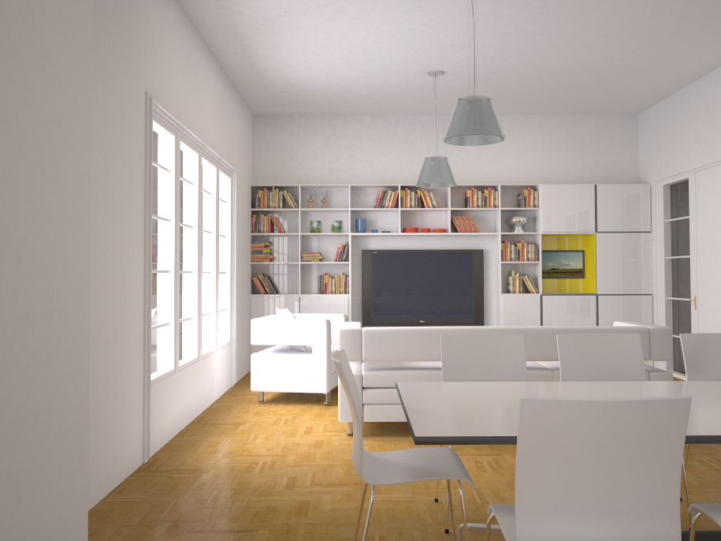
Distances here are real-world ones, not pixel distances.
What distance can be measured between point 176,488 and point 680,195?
7.60 meters

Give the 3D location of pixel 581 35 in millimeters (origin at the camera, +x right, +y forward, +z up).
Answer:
(2060, 6471, 2196)

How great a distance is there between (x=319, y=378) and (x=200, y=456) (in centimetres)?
201

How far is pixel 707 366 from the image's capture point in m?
3.94

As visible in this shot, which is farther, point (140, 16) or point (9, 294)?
point (140, 16)

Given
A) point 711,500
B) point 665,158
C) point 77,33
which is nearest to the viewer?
point 77,33

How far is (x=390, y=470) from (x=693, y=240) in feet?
21.5

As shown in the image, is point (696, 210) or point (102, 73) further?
point (696, 210)

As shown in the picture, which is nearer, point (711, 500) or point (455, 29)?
point (711, 500)

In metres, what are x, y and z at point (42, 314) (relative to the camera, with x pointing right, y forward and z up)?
(-1.29, 2.83, -0.18)

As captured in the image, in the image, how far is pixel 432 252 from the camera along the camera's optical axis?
951 centimetres

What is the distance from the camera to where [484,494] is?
407 cm

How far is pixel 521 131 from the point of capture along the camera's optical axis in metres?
9.69

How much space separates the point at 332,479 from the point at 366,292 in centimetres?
525

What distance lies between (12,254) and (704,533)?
298 centimetres

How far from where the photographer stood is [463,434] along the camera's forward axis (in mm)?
2388

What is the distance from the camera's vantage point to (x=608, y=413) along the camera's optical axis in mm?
1913

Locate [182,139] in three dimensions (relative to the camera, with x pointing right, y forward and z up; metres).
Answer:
(-1.48, 5.78, 1.08)

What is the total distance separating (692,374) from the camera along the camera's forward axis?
391cm

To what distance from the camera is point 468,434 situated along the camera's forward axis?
2.39 m

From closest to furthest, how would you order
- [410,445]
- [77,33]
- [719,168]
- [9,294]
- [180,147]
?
[9,294] < [77,33] < [410,445] < [180,147] < [719,168]

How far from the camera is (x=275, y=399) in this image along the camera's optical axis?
7184mm

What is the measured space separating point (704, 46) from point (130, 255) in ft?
18.9
